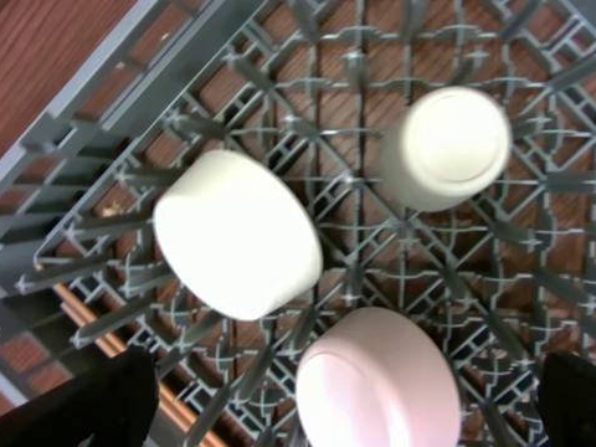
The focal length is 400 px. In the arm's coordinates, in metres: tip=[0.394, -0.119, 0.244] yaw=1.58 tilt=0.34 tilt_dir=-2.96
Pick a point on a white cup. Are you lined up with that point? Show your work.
White cup: at (235, 231)
Going straight down, the gripper lands at: (365, 235)
Offset right in the image ≈ -0.072 m
Offset up in the image ≈ 0.015 m
Image right, in the arm's axes = (cos(yaw), sin(yaw)) = (cos(1.58), sin(1.58)) = (-0.009, 1.000)
Image up, in the arm's axes = (-sin(yaw), cos(yaw)) = (-1.000, -0.009)
Move = offset right * image right + offset up * image up = -0.072 * (-0.009, 1.000) + 0.015 * (-1.000, -0.009) = (-0.014, -0.072) m
Goal = tip + move = (0.394, -0.119) + (-0.014, -0.072) = (0.380, -0.191) m
Distance to move = sqrt((-0.014)^2 + (-0.072)^2) = 0.073 m
Lined up (within 0.02 m)? 0.073 >= 0.02, so no
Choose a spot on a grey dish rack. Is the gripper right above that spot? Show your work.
Grey dish rack: at (558, 266)
Going straight down, the gripper lands at: (365, 235)
Offset right in the image ≈ 0.162 m
Offset up in the image ≈ -0.024 m
Image right, in the arm's axes = (cos(yaw), sin(yaw)) = (cos(1.58), sin(1.58)) = (-0.009, 1.000)
Image up, in the arm's axes = (-sin(yaw), cos(yaw)) = (-1.000, -0.009)
Move = offset right * image right + offset up * image up = 0.162 * (-0.009, 1.000) + (-0.024) * (-1.000, -0.009) = (0.023, 0.162) m
Goal = tip + move = (0.394, -0.119) + (0.023, 0.162) = (0.417, 0.043) m
Distance to move = sqrt(0.023^2 + 0.162^2) = 0.164 m
Lined up (within 0.02 m)? 0.164 >= 0.02, so no
